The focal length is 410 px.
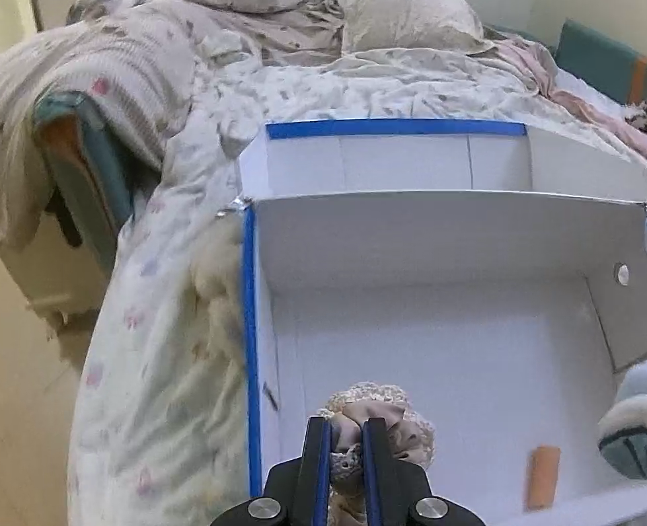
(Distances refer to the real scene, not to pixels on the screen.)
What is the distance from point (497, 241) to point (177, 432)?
0.318 metres

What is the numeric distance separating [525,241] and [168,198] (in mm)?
435

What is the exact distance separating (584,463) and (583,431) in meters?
0.030

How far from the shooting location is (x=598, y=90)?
1141mm

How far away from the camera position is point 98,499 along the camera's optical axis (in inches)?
10.47

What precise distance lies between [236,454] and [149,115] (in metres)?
0.467

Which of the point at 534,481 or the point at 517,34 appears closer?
the point at 534,481

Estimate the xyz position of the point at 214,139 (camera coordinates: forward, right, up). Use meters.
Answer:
(0.596, -0.168, 0.195)

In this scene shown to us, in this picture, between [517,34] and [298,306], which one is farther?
[517,34]

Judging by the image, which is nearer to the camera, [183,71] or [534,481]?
[534,481]

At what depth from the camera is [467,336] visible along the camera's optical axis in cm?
34.2

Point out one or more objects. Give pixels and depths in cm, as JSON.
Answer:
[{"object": "white box", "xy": [416, 228], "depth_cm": 30.0}, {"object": "beige scrunchie", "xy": [412, 435], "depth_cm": 12.7}]

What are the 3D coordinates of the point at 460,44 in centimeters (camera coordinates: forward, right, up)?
(101.7, 38.0, 64.9)

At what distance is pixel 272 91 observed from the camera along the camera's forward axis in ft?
2.927

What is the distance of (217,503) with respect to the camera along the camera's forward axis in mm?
266

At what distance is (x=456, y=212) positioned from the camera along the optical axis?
286 mm

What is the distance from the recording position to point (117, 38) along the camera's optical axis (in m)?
0.552

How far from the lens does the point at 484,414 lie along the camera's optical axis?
303mm
